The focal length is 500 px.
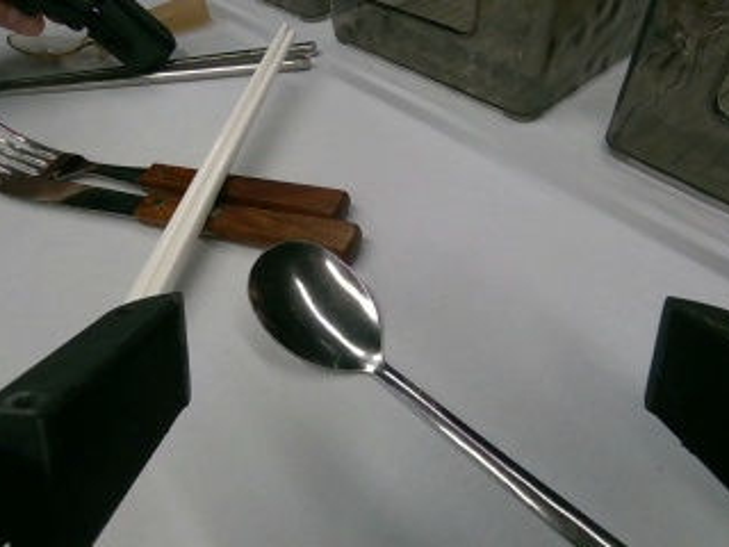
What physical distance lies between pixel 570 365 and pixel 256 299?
9.9cm

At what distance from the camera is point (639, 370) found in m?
0.145

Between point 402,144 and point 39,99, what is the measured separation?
0.759 feet

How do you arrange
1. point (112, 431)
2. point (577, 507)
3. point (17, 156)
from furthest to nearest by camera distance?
point (17, 156), point (577, 507), point (112, 431)

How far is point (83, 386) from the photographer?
0.062 meters

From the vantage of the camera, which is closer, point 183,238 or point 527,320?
point 527,320

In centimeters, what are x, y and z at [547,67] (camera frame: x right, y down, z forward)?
(7.9, -8.9, 21.3)

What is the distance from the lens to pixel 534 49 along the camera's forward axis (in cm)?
20.7

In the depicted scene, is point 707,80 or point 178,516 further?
point 707,80

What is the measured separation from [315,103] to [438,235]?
11.6 centimetres

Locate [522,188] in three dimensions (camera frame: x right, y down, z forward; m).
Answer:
(0.065, -0.035, 0.201)

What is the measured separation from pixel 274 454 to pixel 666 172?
0.590 feet

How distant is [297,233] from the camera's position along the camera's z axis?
183 mm

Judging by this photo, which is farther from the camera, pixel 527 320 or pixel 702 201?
pixel 702 201

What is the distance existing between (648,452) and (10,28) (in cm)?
34.3

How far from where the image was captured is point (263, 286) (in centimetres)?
15.9

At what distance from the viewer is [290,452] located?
0.461 ft

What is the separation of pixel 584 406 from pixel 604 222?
78 millimetres

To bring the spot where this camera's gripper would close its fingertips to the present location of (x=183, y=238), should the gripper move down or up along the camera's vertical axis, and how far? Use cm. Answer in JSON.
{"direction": "up", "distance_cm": 2.0}

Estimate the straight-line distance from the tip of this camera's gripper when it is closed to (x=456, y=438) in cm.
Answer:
5.0

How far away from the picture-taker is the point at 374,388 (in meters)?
0.151

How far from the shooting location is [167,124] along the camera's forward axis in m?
0.264

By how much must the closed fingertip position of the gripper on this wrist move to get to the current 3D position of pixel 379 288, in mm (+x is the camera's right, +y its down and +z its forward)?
(-4, -1, 64)

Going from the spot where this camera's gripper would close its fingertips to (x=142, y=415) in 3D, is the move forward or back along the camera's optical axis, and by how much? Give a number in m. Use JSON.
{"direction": "back", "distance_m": 0.038}

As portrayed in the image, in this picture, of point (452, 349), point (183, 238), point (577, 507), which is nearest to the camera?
point (577, 507)

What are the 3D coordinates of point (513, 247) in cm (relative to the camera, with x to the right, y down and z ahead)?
(5.5, -1.0, 18.2)

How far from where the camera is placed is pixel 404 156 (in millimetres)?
223
